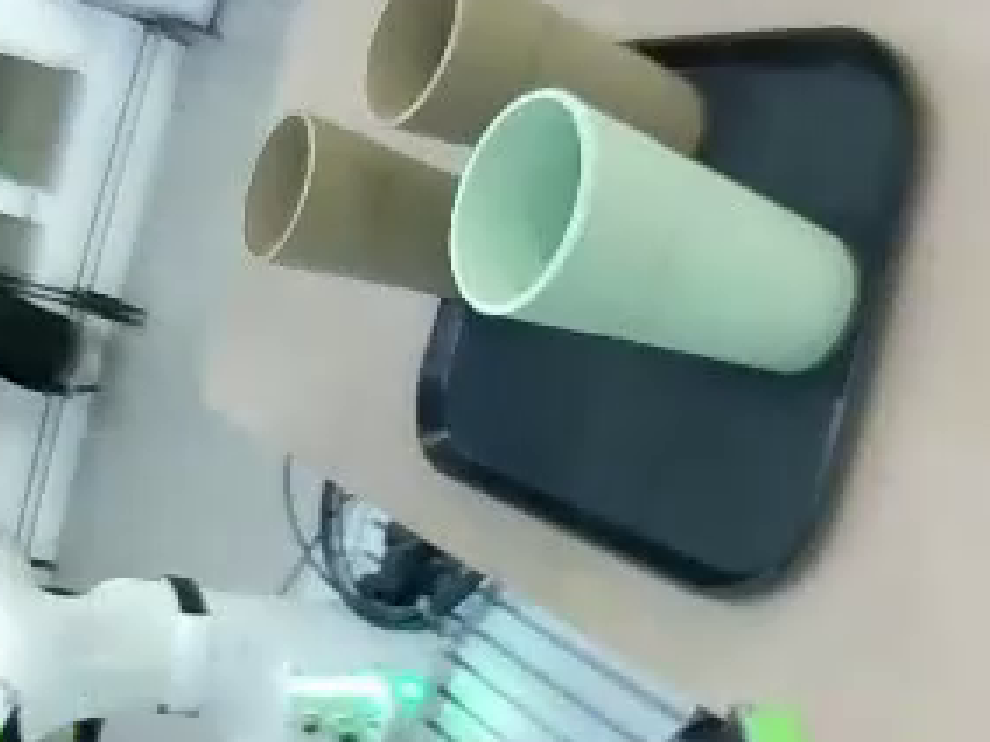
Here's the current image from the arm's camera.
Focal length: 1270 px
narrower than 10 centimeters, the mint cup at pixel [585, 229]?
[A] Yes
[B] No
[A] Yes
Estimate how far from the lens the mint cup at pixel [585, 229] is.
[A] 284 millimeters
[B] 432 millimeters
[B] 432 millimeters
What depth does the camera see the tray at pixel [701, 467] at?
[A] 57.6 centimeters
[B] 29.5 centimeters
[A] 57.6 centimeters
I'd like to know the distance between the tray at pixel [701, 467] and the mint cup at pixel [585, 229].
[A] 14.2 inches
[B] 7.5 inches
[B] 7.5 inches
